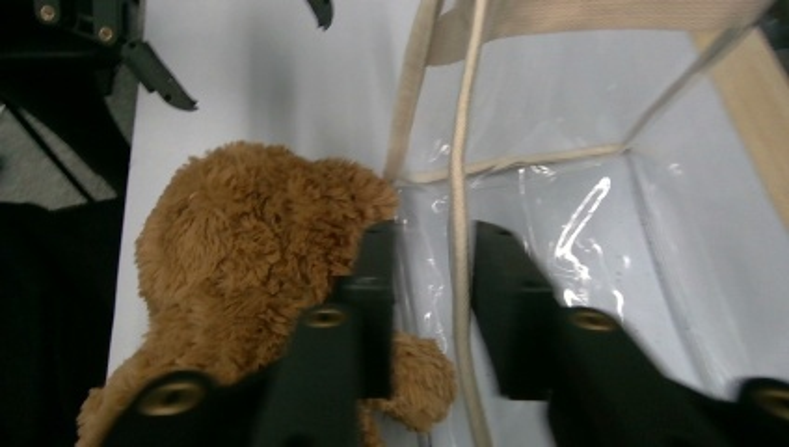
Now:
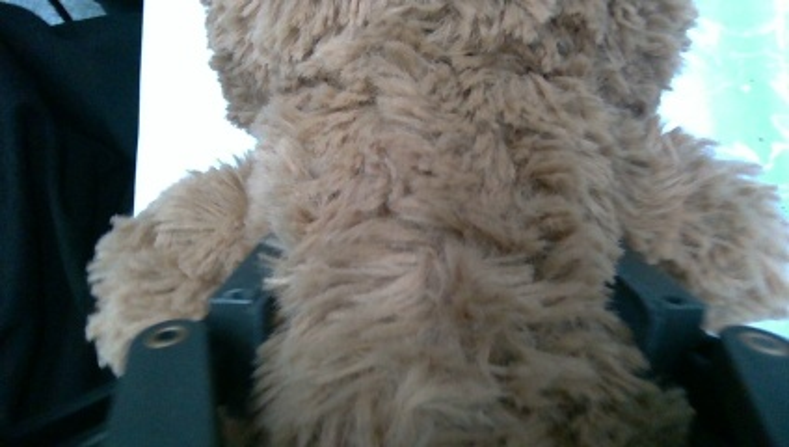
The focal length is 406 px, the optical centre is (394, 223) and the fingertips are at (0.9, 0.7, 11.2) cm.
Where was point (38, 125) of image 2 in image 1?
[51, 303]
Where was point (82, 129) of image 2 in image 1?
[79, 297]
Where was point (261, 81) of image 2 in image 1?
[158, 304]
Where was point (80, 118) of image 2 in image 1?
[79, 290]
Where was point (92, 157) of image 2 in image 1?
[84, 316]
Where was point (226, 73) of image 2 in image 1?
[146, 299]
